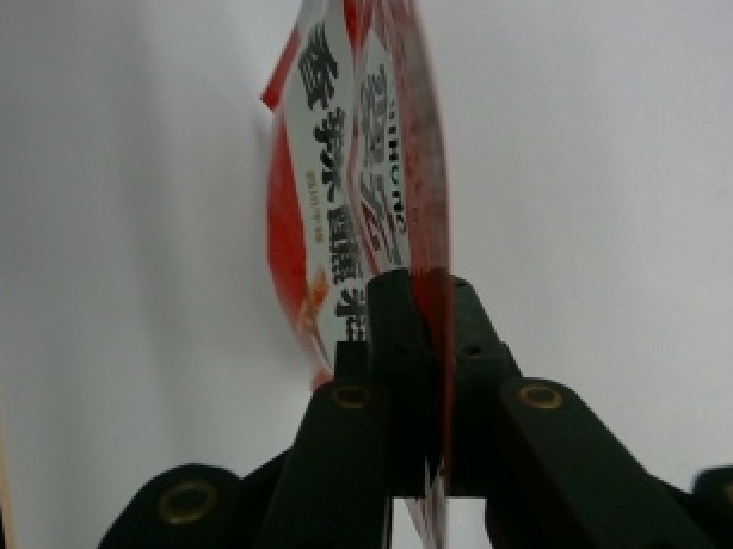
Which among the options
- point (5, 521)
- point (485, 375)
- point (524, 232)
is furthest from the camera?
point (524, 232)

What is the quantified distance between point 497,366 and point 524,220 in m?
0.251

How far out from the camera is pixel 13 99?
24.8cm

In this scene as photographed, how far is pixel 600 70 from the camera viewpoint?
335 mm

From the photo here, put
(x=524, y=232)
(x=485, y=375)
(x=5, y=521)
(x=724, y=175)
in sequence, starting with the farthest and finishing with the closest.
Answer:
(x=724, y=175) → (x=524, y=232) → (x=5, y=521) → (x=485, y=375)

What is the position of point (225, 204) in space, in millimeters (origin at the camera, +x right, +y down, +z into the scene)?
(-73, -36, 269)

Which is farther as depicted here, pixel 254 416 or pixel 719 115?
pixel 719 115

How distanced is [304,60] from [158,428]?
185 millimetres

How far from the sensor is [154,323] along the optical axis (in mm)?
256

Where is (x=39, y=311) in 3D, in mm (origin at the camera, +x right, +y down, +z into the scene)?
(-154, 18, 244)

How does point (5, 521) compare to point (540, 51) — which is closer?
point (5, 521)

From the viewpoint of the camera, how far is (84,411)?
0.804 feet

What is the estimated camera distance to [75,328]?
0.247 m

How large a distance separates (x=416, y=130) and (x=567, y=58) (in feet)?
0.949

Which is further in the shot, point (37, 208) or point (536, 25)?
point (536, 25)

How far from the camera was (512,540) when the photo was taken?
6.8 cm

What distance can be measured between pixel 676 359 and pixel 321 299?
267 millimetres

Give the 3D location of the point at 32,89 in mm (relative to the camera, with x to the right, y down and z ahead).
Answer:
(-162, -90, 251)

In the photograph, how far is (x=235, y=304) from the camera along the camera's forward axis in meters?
0.266

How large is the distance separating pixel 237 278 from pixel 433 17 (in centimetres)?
19.1

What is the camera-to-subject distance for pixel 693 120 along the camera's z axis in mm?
351

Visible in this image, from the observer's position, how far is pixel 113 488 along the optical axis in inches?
9.67

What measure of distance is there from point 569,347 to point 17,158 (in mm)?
313
